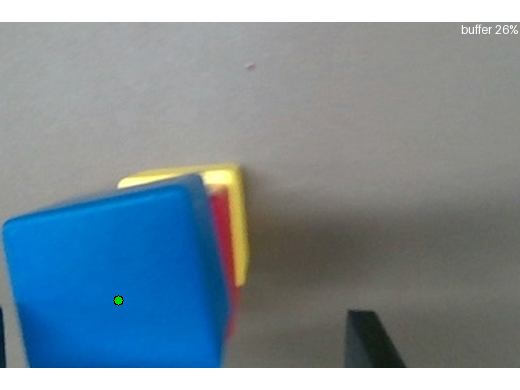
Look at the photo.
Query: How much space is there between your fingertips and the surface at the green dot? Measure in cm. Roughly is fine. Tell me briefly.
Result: Approximately 3 centimeters.
